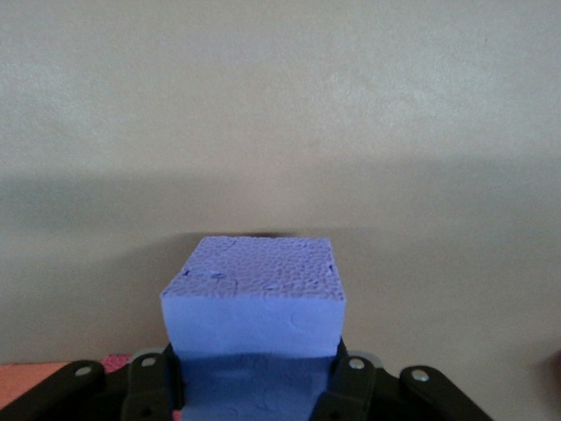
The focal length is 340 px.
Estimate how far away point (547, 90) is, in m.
0.198
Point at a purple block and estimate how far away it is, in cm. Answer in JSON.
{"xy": [246, 294], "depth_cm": 11.3}
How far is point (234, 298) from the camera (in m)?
0.111
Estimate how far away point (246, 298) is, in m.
0.111
